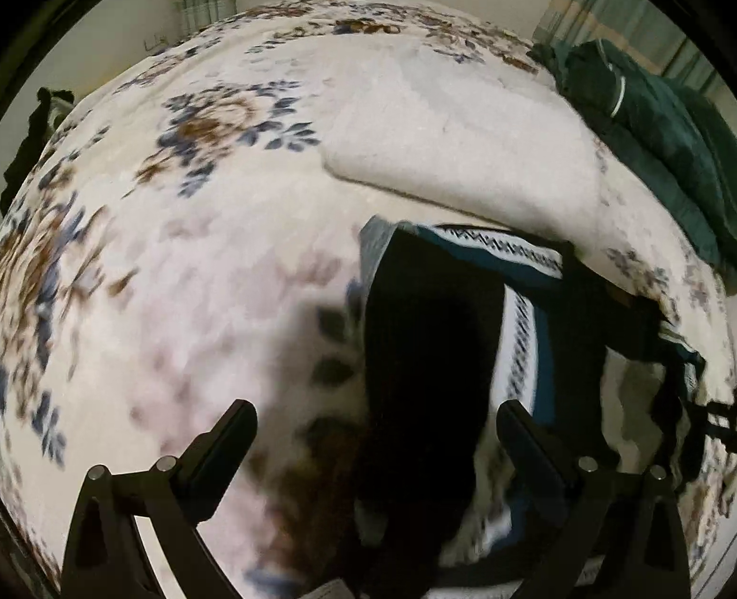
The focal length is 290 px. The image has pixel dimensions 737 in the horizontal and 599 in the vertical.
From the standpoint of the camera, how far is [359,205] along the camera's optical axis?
210 millimetres

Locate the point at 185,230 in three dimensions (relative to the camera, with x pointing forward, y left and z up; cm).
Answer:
(17.7, 13.2, 5.2)

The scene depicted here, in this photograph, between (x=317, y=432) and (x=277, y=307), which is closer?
(x=317, y=432)

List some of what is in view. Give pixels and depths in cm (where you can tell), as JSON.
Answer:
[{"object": "small dark knit sweater", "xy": [420, 354]}, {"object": "dark green garment", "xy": [658, 136]}, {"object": "floral blanket", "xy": [192, 259], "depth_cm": 17.0}]

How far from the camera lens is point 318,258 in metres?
0.19

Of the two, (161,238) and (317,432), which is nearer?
(317,432)

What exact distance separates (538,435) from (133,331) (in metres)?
0.22

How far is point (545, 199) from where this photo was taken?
0.649 feet

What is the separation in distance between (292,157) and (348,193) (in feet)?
0.20

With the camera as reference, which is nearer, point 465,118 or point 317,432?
point 317,432

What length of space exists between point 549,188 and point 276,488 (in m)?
0.29

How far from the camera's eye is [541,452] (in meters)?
0.07

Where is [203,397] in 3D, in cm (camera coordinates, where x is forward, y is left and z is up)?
(14.2, 9.6, -5.5)

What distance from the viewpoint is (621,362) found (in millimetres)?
175

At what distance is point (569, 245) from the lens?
0.679 feet

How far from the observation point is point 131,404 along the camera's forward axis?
12.8cm

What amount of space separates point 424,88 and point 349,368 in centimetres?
24.8

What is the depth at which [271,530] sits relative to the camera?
11.3 cm
